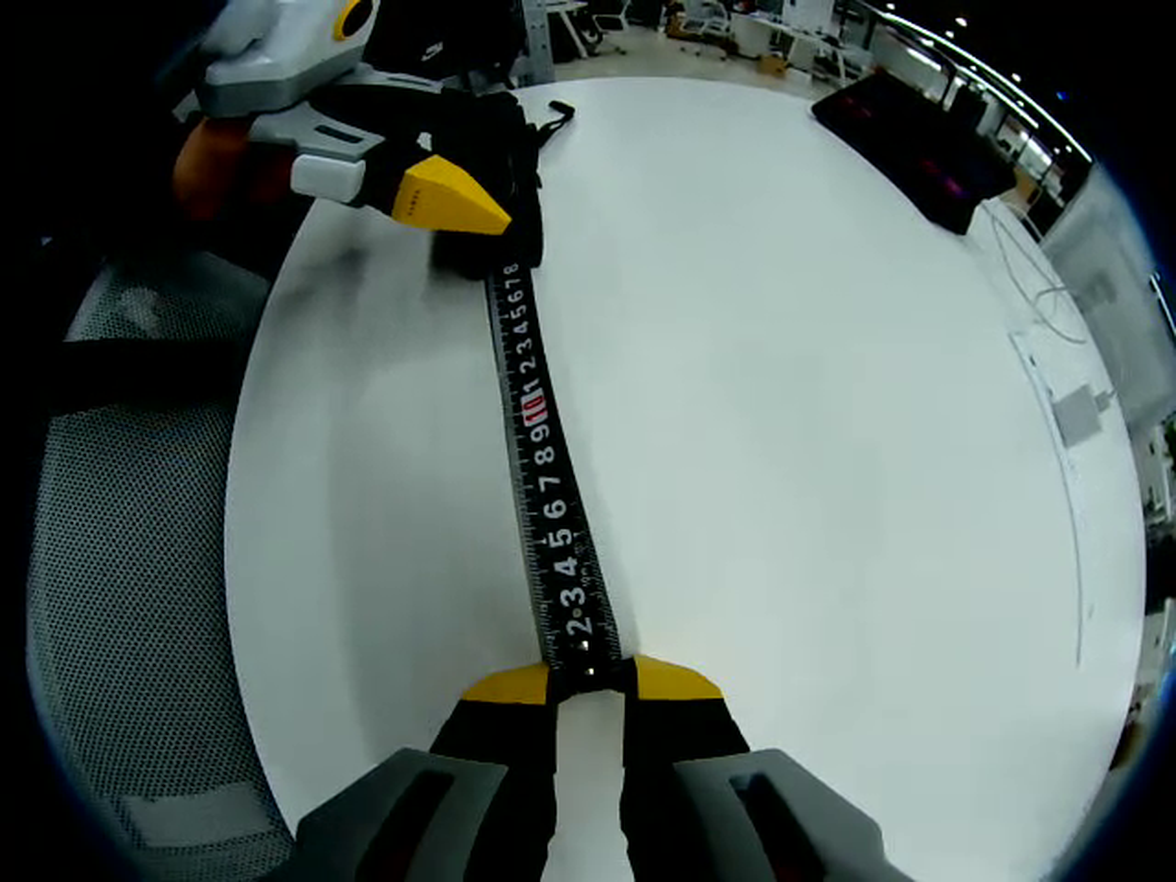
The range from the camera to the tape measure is 5 inches.
